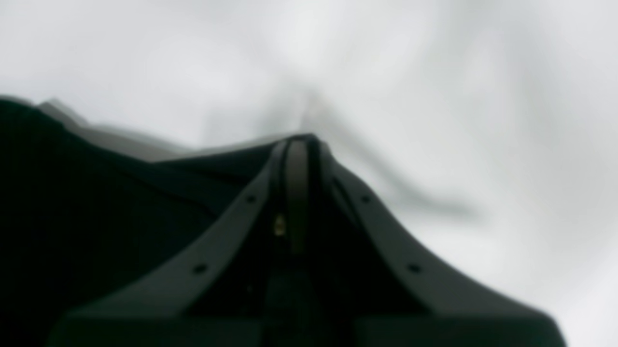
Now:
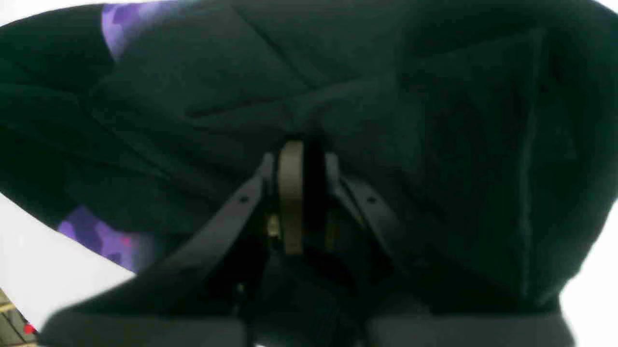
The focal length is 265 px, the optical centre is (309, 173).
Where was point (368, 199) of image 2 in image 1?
on the gripper
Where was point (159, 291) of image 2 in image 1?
on the gripper
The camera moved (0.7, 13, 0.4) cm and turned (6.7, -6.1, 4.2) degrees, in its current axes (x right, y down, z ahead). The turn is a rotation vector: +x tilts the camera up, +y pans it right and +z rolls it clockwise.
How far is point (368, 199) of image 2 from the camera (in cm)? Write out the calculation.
In image 1: it moves with the camera, so can't triangulate
Depth by eye ~ 8.0 cm
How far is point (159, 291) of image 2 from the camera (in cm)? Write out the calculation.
In image 1: it moves with the camera, so can't triangulate
Depth by eye ~ 5.0 cm
